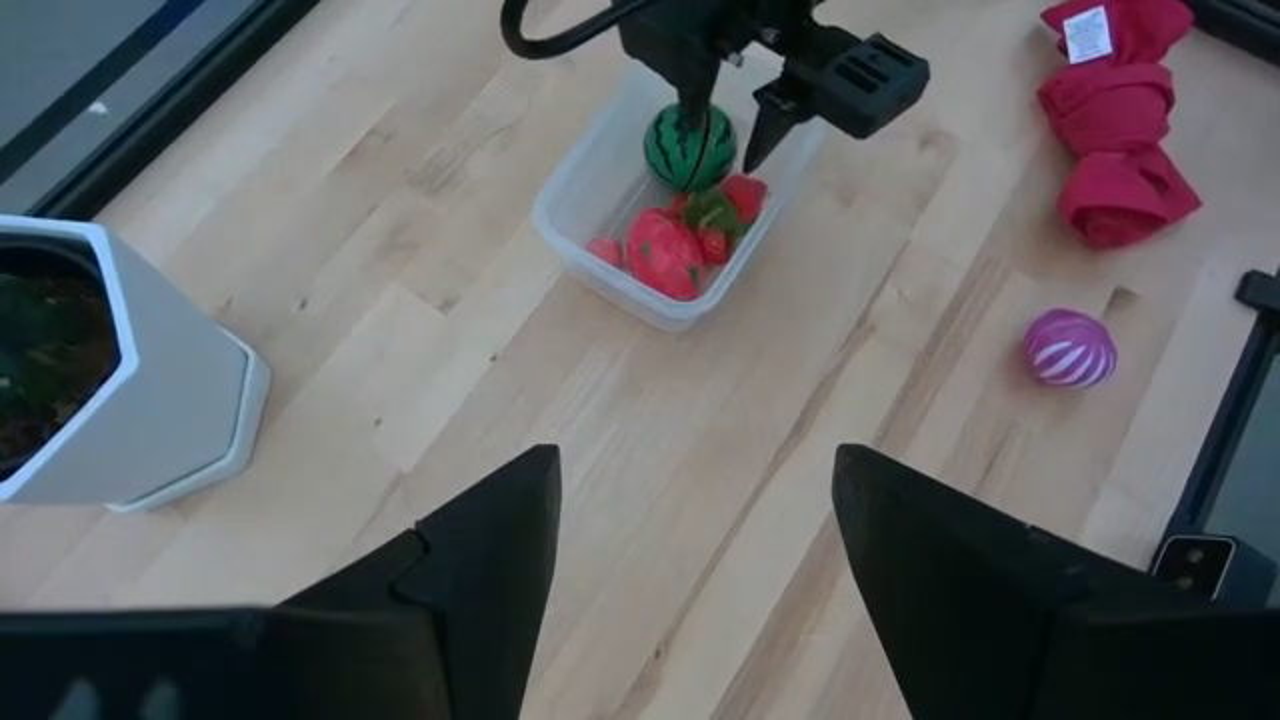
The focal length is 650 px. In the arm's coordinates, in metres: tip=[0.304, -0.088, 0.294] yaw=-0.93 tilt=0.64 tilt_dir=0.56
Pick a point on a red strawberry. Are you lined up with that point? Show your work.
Red strawberry: pixel (665, 251)
Spot straight below the gripper: (632, 536)
Offset right in the picture ≈ 0.016 m
Offset up in the picture ≈ 0.169 m
Picture right, in the arm's axes = (cos(yaw), sin(yaw)) = (cos(-0.93), sin(-0.93)) = (0.598, -0.802)
Picture up, in the arm's axes = (-sin(yaw), cos(yaw)) = (0.802, 0.598)
Move = offset right × picture right + offset up × picture up = 0.016 × (0.598, -0.802) + 0.169 × (0.802, 0.598) = (0.145, 0.088) m
New position = tip + move = (0.304, -0.088) + (0.145, 0.088) = (0.449, 0.000) m
Distance to move = √(0.145² + 0.088²) = 0.170 m
Lined up (within 0.02 m)? 0.170 ≥ 0.02, so no
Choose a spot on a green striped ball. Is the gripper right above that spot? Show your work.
Green striped ball: pixel (691, 153)
Spot straight below the gripper: (632, 536)
Offset right in the picture ≈ 0.033 m
Offset up in the picture ≈ 0.235 m
Picture right, in the arm's axes = (cos(yaw), sin(yaw)) = (cos(-0.93), sin(-0.93)) = (0.598, -0.802)
Picture up, in the arm's axes = (-sin(yaw), cos(yaw)) = (0.802, 0.598)
Move = offset right × picture right + offset up × picture up = 0.033 × (0.598, -0.802) + 0.235 × (0.802, 0.598) = (0.208, 0.114) m
New position = tip + move = (0.304, -0.088) + (0.208, 0.114) = (0.512, 0.026) m
Distance to move = √(0.208² + 0.114²) = 0.237 m
Lined up (within 0.02 m)? 0.237 ≥ 0.02, so no
